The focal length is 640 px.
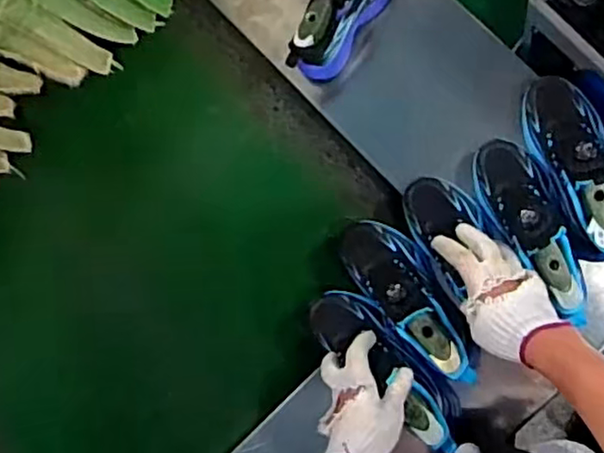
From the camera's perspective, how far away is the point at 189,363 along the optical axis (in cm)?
100.5

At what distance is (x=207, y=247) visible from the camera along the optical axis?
1.03 m

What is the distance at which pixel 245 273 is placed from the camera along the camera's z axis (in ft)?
3.27

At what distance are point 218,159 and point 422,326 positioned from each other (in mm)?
446

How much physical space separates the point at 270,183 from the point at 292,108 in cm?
11.4

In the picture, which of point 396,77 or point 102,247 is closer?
point 396,77

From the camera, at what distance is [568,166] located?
700mm

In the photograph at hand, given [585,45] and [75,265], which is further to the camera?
[75,265]

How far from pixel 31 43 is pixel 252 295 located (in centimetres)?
44.6

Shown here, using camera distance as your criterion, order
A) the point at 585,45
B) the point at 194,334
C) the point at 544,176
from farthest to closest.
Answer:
the point at 194,334, the point at 585,45, the point at 544,176

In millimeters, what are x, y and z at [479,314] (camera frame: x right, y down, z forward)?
(186, 92, 650)

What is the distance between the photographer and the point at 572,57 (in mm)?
932

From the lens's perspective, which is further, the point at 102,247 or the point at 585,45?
the point at 102,247

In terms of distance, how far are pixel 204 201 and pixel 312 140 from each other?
0.683 ft

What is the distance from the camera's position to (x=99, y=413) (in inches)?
40.52

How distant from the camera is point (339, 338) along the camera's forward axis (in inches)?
31.71

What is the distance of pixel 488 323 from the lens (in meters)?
0.64

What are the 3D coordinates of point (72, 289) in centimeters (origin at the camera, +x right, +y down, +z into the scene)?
(-36.3, 10.3, 108.2)

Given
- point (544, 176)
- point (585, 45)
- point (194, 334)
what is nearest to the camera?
point (544, 176)

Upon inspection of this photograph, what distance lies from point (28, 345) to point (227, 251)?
0.36 meters

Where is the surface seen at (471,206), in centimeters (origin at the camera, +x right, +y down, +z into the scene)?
(21.5, -2.6, 79.1)

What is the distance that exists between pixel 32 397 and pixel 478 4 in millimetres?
1316

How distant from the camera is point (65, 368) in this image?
3.481ft
